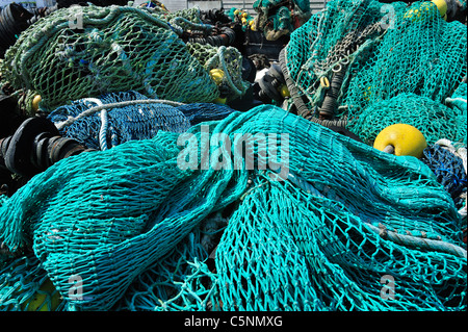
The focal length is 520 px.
depth at the yellow float @ (44, 299) = 1.83 m.
depth of the fishing net @ (127, 119) = 2.48 m.
the yellow buoy @ (401, 141) size along longest axis = 0.24 m.
